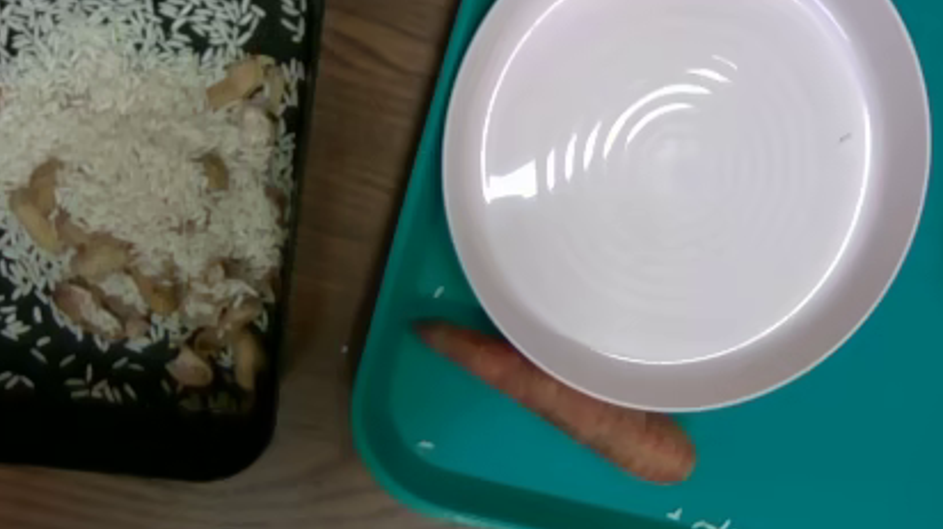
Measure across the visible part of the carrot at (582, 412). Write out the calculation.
Physical span ≈ 12.3 cm
Edge pixels: (414, 328), (692, 467)
Span in the image = √((692 − 414)² + (467 − 328)²) = 311 px
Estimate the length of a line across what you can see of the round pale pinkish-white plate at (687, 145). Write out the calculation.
Physical span ≈ 18.6 cm
Edge pixels: (445, 153), (928, 153)
Span in the image = 928 − 445 = 483 px
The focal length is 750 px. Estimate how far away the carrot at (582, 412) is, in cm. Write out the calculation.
Distance from the camera = focal length × physical span / span in the image = 750 × 12.3 / 311 = 29.7 cm
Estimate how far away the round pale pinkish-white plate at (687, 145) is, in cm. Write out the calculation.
Distance from the camera = focal length × physical span / span in the image = 750 × 18.6 / 483 = 28.9 cm
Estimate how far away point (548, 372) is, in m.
0.285
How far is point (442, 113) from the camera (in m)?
0.267
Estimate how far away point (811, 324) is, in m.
0.304
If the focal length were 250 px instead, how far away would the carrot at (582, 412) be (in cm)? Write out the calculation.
Distance from the camera = focal length × physical span / span in the image = 250 × 12.3 / 311 = 9.9 cm
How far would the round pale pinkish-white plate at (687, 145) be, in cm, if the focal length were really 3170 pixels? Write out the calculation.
Distance from the camera = focal length × physical span / span in the image = 3170 × 18.6 / 483 = 122.1 cm
